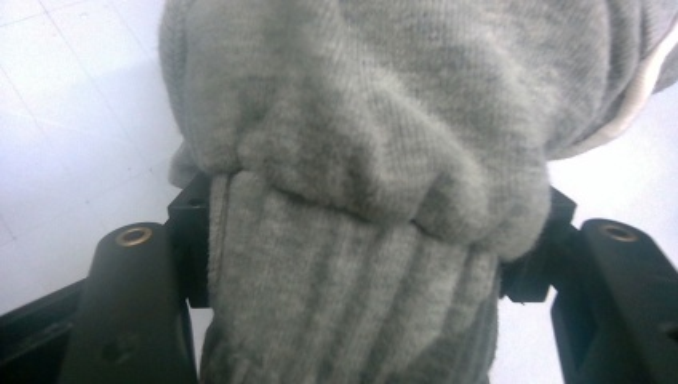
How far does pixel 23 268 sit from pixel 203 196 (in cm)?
12.0

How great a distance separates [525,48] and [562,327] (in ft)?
0.197

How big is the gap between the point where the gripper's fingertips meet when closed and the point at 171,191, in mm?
104

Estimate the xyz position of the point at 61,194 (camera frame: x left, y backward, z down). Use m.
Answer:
(0.125, -0.155, 0.001)

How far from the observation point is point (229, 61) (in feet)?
0.244

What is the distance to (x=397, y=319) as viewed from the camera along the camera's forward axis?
2.74 inches

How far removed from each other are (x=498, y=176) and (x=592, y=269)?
2.6 centimetres

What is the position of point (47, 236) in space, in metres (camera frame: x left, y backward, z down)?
(0.127, -0.149, 0.019)

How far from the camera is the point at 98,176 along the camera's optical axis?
161 millimetres

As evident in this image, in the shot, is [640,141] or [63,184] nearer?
[63,184]

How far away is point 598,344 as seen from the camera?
0.062 metres

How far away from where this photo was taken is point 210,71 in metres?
0.076

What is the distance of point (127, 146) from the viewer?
0.551 feet

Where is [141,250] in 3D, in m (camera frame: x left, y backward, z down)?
(0.041, -0.071, 0.012)

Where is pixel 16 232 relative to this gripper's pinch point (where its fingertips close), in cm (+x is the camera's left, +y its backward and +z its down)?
(14.2, -3.9, 2.2)

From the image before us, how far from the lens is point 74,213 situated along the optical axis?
6.07 inches

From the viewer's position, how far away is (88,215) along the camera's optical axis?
0.155 m

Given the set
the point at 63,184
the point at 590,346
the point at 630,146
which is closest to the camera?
the point at 590,346

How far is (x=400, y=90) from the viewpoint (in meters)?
0.069

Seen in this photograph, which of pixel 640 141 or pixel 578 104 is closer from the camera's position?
pixel 578 104

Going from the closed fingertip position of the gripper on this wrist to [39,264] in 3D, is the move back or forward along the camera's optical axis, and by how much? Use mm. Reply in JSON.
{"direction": "forward", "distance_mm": 38}

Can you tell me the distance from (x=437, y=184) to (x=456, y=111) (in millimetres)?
15

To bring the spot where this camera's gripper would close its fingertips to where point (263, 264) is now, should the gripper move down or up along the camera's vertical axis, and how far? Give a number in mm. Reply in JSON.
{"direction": "down", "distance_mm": 20}

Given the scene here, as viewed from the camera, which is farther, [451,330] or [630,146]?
[630,146]

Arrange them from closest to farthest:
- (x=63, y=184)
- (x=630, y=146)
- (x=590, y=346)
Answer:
(x=590, y=346)
(x=63, y=184)
(x=630, y=146)

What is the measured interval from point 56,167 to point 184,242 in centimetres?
12.4
